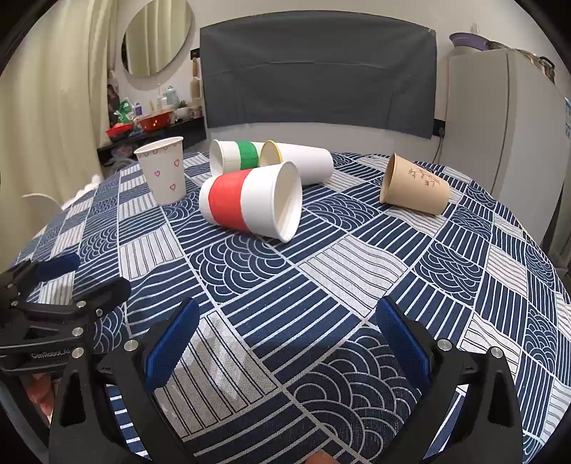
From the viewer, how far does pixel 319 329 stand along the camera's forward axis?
13.6 centimetres

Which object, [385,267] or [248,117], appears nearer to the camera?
[385,267]

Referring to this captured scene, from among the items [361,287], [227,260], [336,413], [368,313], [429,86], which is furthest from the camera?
[429,86]

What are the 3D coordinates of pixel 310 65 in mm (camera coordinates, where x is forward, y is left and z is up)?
(756, -117, 770)

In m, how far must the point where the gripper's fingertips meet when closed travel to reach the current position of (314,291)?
0.04

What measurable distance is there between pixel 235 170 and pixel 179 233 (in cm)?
13.5

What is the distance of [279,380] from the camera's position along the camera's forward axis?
0.354ft

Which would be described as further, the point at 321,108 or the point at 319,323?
the point at 321,108

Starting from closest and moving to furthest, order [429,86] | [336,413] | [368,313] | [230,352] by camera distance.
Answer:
1. [336,413]
2. [230,352]
3. [368,313]
4. [429,86]

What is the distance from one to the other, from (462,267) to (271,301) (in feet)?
0.64

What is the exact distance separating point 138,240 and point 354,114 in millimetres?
985

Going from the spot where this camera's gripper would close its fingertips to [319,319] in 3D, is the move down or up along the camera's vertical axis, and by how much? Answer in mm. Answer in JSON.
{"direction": "down", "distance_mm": 20}

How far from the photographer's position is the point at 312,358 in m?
0.12

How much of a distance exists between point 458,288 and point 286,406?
0.17 meters

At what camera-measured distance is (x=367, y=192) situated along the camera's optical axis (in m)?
0.30

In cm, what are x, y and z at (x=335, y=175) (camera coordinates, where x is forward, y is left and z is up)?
(35.6, -8.7, 10.5)

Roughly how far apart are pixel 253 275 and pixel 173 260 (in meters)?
0.08

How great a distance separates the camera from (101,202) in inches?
12.99

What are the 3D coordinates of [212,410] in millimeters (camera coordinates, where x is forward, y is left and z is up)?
(90, 40, -98)

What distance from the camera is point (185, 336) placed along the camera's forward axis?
90mm

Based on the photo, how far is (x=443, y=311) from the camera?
134 mm

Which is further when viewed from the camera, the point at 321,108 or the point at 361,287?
the point at 321,108

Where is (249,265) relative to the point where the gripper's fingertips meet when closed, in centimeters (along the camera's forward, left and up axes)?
(5.9, 3.1, 1.2)

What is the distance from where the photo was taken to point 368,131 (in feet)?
2.92

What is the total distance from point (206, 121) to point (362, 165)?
96.5cm

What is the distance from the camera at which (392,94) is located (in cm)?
75.0

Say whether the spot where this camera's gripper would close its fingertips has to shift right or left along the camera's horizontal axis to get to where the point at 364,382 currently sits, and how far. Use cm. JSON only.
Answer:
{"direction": "right", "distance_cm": 4.6}
